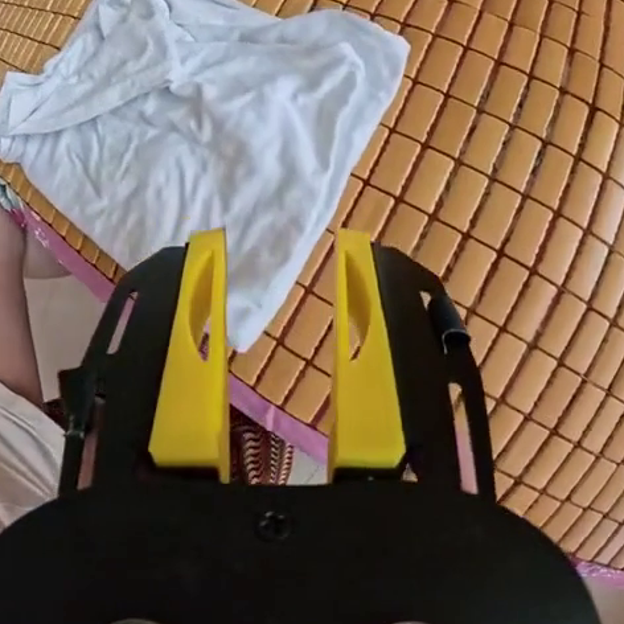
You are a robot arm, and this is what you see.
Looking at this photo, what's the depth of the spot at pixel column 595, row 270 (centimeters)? 19.1 centimeters
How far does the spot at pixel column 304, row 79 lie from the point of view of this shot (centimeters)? 21.2 centimeters
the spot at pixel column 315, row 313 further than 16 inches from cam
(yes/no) no
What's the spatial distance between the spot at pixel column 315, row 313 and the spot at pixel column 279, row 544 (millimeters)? 185 millimeters
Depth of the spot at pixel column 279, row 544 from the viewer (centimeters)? 4.9 centimeters
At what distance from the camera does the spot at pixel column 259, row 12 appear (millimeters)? 210 millimeters
